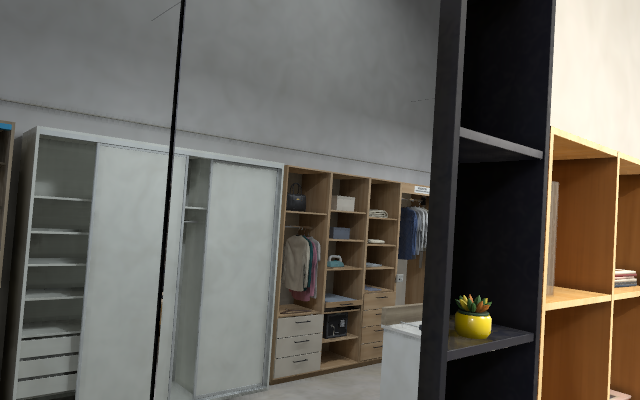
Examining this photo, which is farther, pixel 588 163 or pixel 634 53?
pixel 634 53

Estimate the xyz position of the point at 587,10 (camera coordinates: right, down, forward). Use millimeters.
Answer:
(1116, -790, 2018)

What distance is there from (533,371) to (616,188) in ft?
2.33

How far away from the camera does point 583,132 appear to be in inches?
79.11

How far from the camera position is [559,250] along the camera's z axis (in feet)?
5.13

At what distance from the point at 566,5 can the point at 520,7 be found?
0.95 meters

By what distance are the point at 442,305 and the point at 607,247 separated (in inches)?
35.35

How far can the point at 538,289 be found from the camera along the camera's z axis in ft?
3.47

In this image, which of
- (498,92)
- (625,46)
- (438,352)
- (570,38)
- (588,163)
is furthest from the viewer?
(625,46)

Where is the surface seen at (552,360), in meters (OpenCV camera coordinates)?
(0.746, 0.515, 1.553)

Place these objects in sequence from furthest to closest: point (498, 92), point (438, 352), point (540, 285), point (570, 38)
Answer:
point (570, 38)
point (498, 92)
point (540, 285)
point (438, 352)

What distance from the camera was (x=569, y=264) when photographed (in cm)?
153.6

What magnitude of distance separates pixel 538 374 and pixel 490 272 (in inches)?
10.58

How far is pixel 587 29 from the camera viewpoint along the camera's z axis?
6.630 feet

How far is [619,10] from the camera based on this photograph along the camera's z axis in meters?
2.25

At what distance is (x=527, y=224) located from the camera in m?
1.09

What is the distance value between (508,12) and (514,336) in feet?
2.47

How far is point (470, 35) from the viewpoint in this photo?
48.77 inches

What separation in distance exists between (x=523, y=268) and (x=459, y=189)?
25.2 cm

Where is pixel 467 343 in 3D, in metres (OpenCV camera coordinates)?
(0.281, 0.273, 0.921)

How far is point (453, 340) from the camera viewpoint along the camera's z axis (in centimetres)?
93.8

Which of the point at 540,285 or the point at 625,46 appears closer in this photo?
the point at 540,285

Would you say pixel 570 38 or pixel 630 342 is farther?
pixel 570 38
